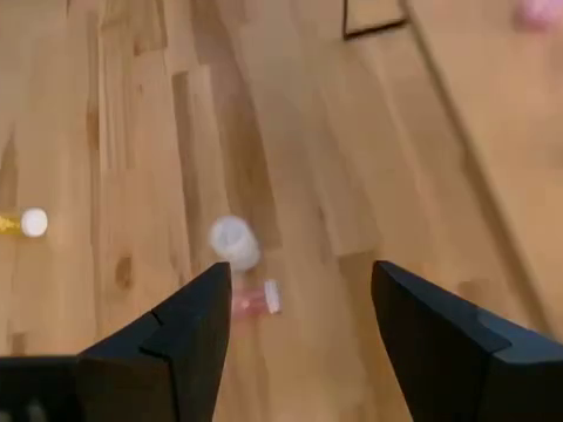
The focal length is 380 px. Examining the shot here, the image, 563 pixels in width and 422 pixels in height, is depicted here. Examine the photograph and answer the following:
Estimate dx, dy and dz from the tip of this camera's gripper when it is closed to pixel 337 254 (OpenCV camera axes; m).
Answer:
(0.043, 0.021, 0.236)

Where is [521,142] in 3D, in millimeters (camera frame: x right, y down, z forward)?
(128, -37, 206)

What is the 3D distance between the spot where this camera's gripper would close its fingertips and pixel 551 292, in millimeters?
138

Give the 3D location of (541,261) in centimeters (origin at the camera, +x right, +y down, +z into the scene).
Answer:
(12.4, 2.4, 18.3)

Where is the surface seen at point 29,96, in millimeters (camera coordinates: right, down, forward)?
(-301, -137, 442)

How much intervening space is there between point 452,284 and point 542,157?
157 millimetres

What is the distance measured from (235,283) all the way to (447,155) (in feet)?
0.775

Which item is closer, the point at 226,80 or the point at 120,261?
the point at 120,261

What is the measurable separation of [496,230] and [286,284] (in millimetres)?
193

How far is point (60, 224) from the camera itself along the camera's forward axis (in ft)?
1.242

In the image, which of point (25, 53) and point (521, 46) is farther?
point (25, 53)

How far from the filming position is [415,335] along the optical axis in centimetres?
8.1

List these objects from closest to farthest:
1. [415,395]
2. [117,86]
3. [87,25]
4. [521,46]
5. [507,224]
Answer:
[415,395]
[507,224]
[521,46]
[117,86]
[87,25]

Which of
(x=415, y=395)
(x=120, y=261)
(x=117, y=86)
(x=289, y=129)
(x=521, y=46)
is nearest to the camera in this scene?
(x=415, y=395)

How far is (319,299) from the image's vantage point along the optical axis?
0.333 meters

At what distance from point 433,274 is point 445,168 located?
10.5 centimetres

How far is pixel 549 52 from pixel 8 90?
539 mm

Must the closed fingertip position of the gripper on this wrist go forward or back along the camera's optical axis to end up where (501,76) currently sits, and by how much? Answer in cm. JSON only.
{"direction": "forward", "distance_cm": 11.2}

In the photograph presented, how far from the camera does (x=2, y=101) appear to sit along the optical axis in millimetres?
443

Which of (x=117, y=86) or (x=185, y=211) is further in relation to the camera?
(x=117, y=86)

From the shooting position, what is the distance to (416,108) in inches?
15.40

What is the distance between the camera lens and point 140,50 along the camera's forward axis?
0.452 m

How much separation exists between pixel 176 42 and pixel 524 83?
1.231 ft

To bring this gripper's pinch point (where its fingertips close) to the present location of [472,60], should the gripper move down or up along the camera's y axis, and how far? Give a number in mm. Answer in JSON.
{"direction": "up", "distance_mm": 108}

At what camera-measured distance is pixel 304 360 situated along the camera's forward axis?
0.317 meters

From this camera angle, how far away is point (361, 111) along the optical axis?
0.395m

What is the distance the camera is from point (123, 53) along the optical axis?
1.487ft
